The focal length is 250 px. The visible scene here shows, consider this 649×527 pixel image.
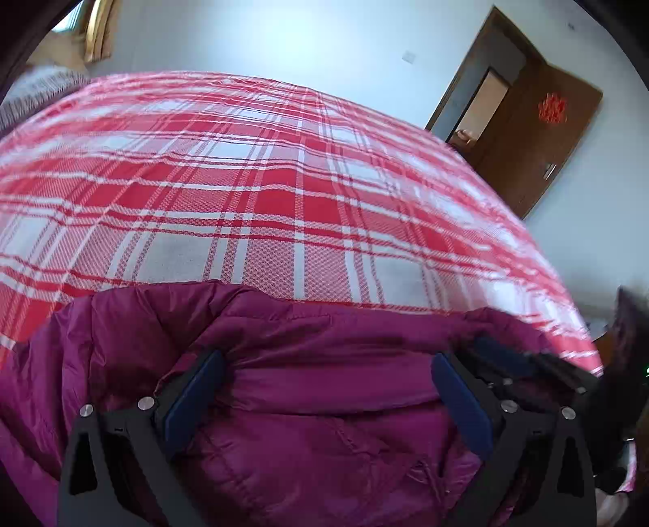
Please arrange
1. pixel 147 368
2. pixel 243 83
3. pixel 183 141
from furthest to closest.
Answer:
pixel 243 83, pixel 183 141, pixel 147 368

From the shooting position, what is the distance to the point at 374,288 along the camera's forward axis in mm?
168

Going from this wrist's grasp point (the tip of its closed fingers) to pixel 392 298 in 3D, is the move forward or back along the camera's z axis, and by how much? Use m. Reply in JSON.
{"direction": "forward", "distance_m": 0.037}

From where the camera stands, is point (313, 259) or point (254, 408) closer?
point (254, 408)

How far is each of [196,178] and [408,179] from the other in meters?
0.290

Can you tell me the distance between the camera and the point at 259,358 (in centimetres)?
10.4

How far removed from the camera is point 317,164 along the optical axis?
0.263m

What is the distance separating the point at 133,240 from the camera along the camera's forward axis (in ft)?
0.404

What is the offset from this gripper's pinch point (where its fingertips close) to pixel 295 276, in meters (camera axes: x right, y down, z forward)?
(-0.019, -0.036, 0.021)

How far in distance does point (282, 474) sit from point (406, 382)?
7.3 cm

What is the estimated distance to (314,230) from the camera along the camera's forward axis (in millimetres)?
185

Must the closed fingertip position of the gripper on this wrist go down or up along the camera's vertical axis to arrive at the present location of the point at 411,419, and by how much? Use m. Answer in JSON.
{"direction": "down", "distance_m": 0.035}

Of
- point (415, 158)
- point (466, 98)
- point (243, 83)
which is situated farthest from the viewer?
point (466, 98)

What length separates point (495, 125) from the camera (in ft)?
5.643

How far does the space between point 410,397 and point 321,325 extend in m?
0.058

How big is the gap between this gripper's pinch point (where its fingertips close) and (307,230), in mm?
89

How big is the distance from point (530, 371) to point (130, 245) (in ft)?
0.912

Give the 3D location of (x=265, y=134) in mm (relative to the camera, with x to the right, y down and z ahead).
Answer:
(-81, -188, 281)

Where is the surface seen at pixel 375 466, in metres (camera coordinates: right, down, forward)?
(0.020, 0.080, 0.083)

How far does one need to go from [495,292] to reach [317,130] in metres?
0.351

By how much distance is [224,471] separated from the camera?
69mm

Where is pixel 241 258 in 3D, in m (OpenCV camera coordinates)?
(-0.052, -0.013, 0.147)

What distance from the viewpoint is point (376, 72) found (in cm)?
133.1

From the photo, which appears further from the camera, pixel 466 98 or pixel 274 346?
pixel 466 98

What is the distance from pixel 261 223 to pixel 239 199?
34 millimetres

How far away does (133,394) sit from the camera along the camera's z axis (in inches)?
3.04

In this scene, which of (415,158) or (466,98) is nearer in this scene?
(415,158)
